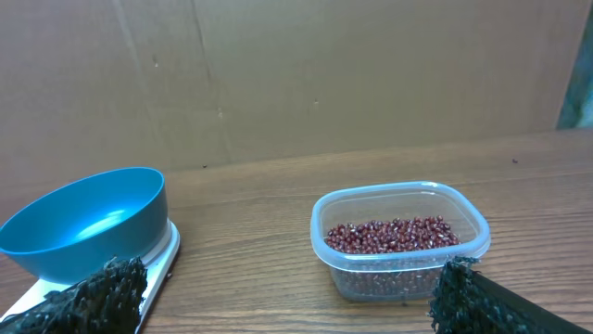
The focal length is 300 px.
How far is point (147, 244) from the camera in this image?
338 millimetres

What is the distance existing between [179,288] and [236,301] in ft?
0.255

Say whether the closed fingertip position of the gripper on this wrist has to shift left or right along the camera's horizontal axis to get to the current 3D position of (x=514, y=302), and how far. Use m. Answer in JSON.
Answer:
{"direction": "right", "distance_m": 0.050}

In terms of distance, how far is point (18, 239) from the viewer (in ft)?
1.067

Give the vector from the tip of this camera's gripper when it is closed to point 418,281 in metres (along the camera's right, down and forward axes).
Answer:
(0.110, 0.068, 0.171)

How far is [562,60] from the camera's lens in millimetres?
536

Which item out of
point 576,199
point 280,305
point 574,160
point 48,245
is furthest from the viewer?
point 574,160

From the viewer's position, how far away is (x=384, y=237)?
314 mm

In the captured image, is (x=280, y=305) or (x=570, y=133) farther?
(x=570, y=133)

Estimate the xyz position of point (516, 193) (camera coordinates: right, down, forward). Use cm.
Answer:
(31.3, 3.9, 41.9)

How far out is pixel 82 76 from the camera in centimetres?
58.2

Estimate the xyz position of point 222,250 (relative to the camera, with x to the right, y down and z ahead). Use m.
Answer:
(-0.094, 0.112, 0.397)

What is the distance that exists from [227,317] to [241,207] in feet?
0.674

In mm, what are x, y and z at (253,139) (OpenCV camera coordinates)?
(-84, -53, 626)

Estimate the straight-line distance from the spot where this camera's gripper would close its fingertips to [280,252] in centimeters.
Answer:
29.2

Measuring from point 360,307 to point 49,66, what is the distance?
2.267 ft

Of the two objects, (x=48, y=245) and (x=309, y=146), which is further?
(x=309, y=146)

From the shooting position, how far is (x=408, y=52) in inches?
21.20

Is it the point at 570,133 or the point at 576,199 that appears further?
the point at 570,133

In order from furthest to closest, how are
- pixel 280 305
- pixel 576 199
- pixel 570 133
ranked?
pixel 570 133, pixel 576 199, pixel 280 305

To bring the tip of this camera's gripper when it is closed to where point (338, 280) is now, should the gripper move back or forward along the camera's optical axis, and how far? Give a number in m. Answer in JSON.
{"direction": "forward", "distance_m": 0.193}

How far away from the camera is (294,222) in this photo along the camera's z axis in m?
0.431

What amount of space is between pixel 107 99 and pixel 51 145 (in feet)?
0.604

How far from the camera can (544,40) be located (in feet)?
1.712

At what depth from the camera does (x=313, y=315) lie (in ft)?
0.952

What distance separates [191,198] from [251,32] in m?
0.314

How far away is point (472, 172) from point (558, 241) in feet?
0.564
